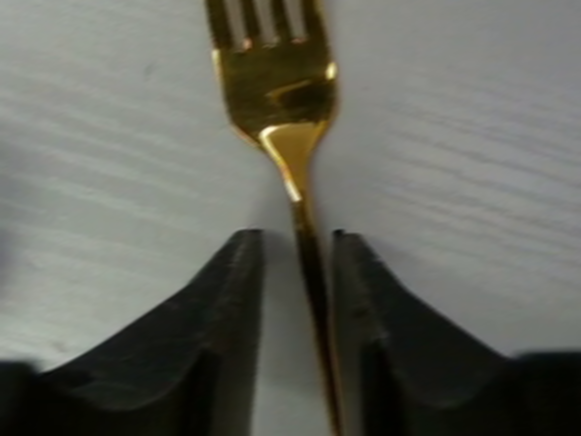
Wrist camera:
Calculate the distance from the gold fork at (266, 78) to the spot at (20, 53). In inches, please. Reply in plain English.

It's about 2.0 inches.

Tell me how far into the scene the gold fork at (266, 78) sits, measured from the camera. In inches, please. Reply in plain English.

5.7 inches.

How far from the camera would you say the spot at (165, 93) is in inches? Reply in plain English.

It's roughly 5.8 inches from the lens.

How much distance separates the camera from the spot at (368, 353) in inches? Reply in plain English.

I'd say 3.3 inches.

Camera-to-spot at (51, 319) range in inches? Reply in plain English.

That's 6.2 inches.

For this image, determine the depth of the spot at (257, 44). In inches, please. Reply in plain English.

The camera is 5.6 inches from the spot at (257, 44).

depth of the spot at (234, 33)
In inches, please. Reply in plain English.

Around 5.6 inches.

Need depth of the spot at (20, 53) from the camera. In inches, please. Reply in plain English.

5.7 inches from the camera.

